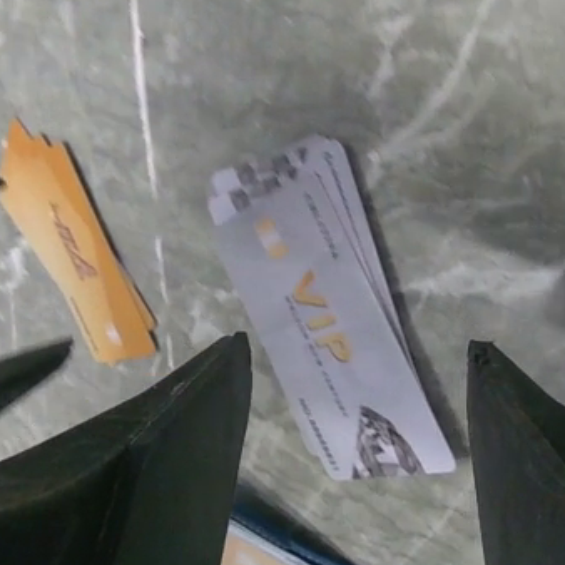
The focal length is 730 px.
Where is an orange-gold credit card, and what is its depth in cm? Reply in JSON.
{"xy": [47, 203], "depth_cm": 28.6}
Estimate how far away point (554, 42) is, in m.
0.135
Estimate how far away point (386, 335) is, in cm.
18.7
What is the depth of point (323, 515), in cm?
24.5
